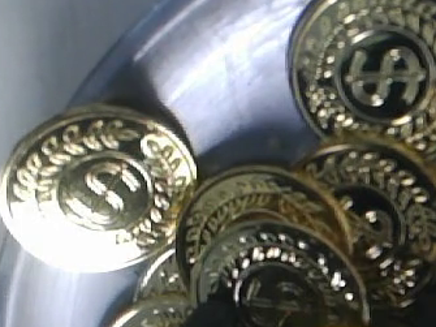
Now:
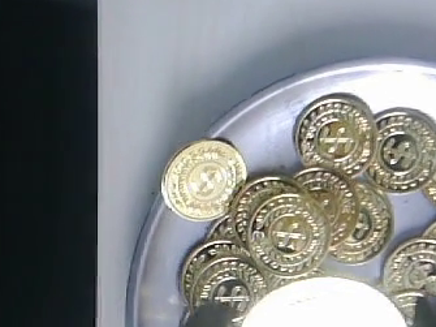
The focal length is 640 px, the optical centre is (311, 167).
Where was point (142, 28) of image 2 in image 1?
out of view
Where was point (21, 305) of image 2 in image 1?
out of view
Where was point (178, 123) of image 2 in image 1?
[51, 64]
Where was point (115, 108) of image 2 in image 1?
out of view
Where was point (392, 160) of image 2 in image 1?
out of view
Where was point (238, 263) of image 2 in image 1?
out of view
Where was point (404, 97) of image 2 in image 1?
out of view
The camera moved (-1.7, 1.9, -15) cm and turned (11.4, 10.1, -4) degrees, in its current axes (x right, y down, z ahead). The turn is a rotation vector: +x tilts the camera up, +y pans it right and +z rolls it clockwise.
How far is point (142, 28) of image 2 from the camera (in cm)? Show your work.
Same point in image 1: out of view, so can't triangulate
Estimated depth ≈ 27.0 cm
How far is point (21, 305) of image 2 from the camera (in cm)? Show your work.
Same point in image 1: out of view, so can't triangulate
Estimated depth ≈ 40.4 cm
